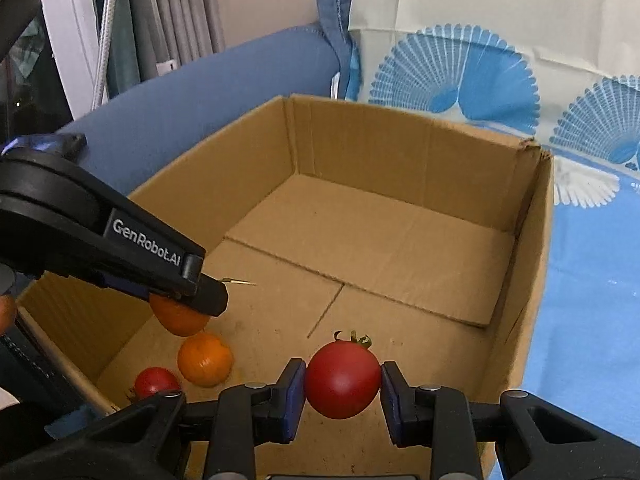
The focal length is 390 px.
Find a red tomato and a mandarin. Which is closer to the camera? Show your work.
Red tomato: at (342, 379), depth ≈ 12.7 cm
Mandarin: at (178, 319), depth ≈ 19.7 cm
Comparison: 12.7 < 19.7
Closer to the camera: red tomato
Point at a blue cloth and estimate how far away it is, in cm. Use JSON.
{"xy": [635, 304], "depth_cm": 32.1}
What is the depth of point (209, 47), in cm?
84.6
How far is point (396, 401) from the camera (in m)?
0.106
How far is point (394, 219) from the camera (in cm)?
38.6
